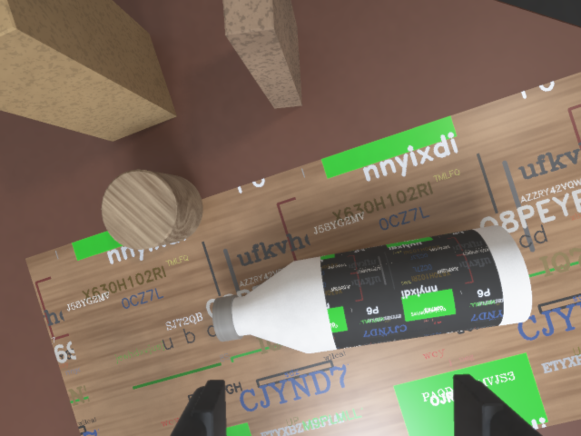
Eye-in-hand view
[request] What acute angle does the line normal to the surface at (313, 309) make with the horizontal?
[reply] 82°.
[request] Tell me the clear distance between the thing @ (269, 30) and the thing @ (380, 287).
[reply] 0.109m.
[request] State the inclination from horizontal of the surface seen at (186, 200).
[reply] 90°.
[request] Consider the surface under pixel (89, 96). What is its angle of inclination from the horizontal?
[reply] 90°.
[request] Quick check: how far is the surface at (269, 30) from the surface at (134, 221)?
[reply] 0.153m.
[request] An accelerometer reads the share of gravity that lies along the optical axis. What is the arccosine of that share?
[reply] 7°.
